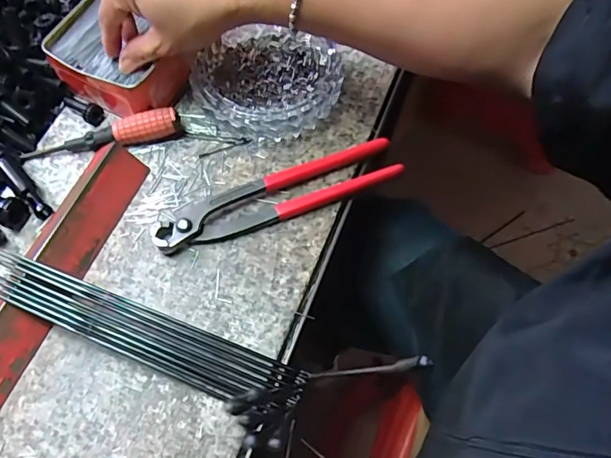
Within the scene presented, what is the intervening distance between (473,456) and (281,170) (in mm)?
257

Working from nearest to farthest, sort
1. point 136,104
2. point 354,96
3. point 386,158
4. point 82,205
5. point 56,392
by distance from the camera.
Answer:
point 56,392, point 82,205, point 136,104, point 354,96, point 386,158

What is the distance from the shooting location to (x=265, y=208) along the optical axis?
377 millimetres

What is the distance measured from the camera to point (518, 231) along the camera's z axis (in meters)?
1.35

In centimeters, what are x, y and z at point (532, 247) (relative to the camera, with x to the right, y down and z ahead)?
(60.0, 5.1, 134.6)

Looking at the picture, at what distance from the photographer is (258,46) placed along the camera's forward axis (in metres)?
0.43

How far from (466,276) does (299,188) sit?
0.699ft

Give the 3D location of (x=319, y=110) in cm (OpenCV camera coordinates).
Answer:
(1.1, -9.7, 40.0)

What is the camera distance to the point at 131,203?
0.37 meters

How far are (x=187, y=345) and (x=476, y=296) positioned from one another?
0.30 metres

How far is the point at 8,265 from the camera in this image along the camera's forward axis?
0.31 metres

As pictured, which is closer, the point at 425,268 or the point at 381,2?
the point at 381,2

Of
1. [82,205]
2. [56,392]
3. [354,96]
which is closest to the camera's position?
[56,392]

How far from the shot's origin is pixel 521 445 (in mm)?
296

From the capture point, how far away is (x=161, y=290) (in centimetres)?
34.3

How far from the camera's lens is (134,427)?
0.986 ft

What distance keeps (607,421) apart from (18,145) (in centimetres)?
44.6

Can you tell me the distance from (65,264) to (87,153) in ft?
0.35

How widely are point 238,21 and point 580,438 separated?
31.9 cm

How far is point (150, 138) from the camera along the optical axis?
1.272ft

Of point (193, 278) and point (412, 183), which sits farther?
point (412, 183)

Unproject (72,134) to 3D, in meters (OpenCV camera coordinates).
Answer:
(-0.202, -0.082, 0.399)

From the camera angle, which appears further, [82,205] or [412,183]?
[412,183]
